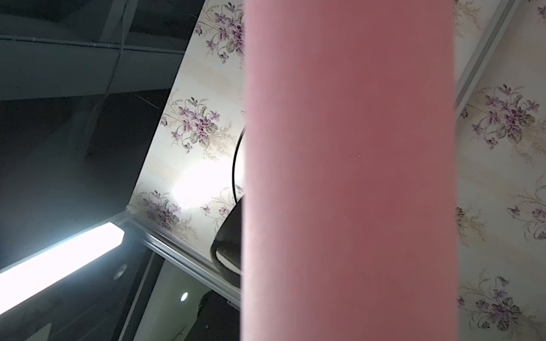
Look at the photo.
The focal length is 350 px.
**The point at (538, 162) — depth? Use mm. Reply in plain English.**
Relative to the camera, the point at (538, 162) sits at a depth of 591mm.

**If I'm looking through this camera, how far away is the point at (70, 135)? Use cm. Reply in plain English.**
From where the picture was taken, the point at (70, 135) is about 301.5cm away.

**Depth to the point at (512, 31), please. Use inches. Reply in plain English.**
The point at (512, 31) has a depth from the camera of 22.0in.

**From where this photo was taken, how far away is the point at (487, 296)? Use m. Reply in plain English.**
The distance from the camera to the point at (487, 296) is 0.684m.

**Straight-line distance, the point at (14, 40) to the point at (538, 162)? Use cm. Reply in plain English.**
The segment joining the point at (14, 40) and the point at (538, 162) has a length of 239.2cm.

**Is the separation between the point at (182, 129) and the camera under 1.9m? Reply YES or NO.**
YES

